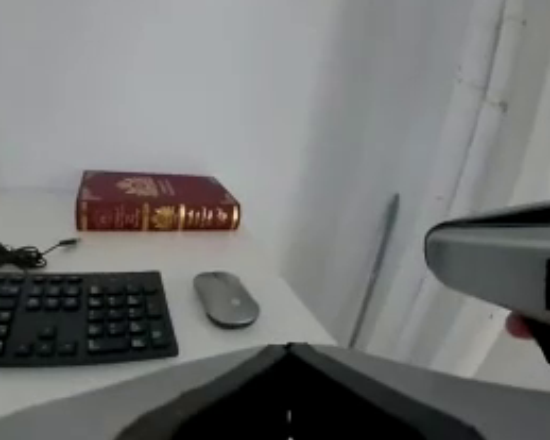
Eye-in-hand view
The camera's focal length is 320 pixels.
In the actual world, pixel (79, 356) is how far from the mouse at pixel (224, 298)? No need to be exact.
Answer:
Around 167 mm, point to point.
How much is the distance from pixel (359, 113) to pixel (258, 77)? No need to be exact.
Answer:
That's roughly 298 mm.
Pick the farther one: the mouse at pixel (224, 298) or pixel (359, 113).
Answer:
Pixel (359, 113), by depth.
For pixel (266, 122) and pixel (54, 394), which is farther from the camera?
Answer:
The more distant is pixel (266, 122).
Next: pixel (478, 353) or pixel (79, 356), which is closer to the camera?
Answer:
Pixel (79, 356), it seems.
depth from camera for pixel (258, 77)
No need to be exact.
Answer:
It's about 646 mm away.
